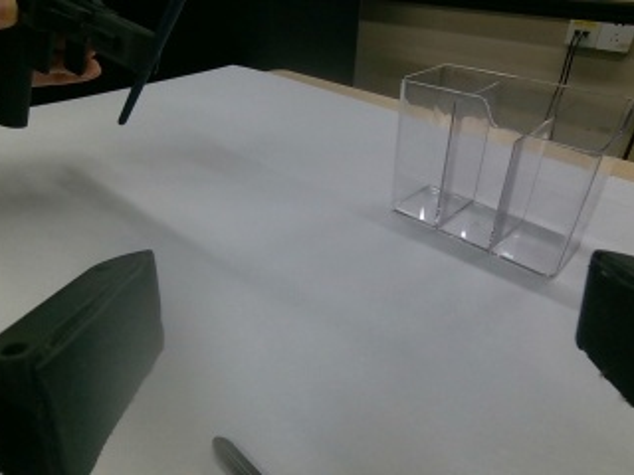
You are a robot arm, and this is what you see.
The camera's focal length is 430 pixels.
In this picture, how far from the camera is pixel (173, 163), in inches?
Pixel (173, 163) sits about 16.3 in away.
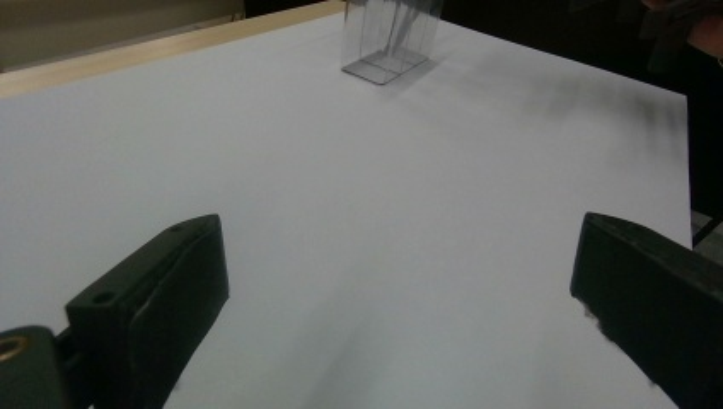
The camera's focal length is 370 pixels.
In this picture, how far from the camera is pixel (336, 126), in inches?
Pixel (336, 126) sits about 13.1 in away.
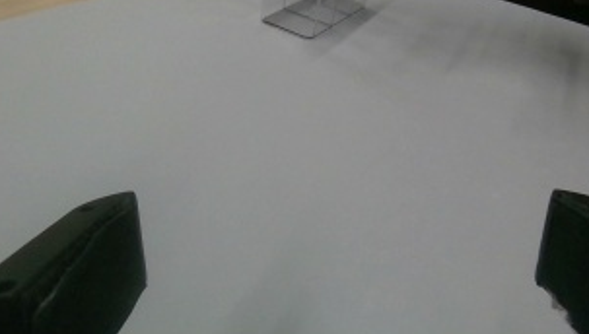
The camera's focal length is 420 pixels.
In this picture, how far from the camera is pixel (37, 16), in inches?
Pixel (37, 16) sits about 14.4 in away.
